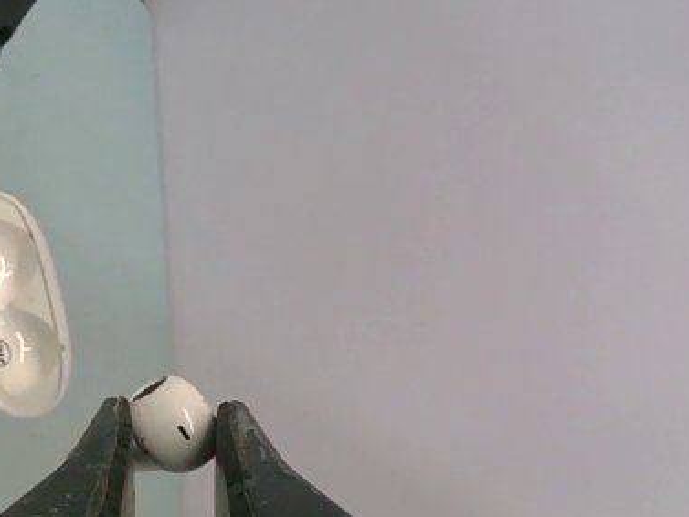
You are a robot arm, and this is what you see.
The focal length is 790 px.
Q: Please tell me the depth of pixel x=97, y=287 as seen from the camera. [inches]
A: 27.5
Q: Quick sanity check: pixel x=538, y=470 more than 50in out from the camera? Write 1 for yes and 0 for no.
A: 0
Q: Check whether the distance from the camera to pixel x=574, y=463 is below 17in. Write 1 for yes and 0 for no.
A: 0
